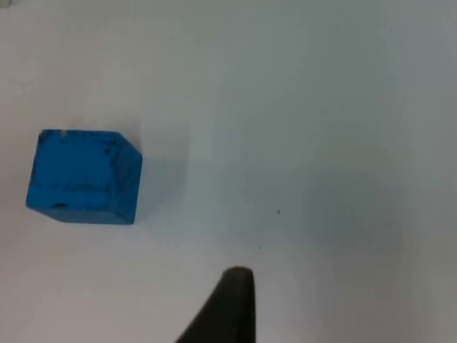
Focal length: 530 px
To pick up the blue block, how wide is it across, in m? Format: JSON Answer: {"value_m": 0.067}
